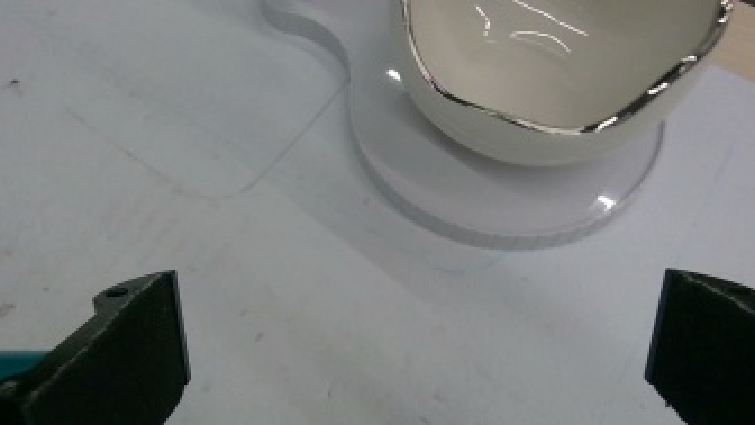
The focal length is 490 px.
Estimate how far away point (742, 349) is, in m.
0.074
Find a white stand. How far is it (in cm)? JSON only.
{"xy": [497, 205], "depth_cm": 24.0}
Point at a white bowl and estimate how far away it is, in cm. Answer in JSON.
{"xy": [544, 79], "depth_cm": 25.9}
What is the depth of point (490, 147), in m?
0.214
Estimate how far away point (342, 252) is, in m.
0.245
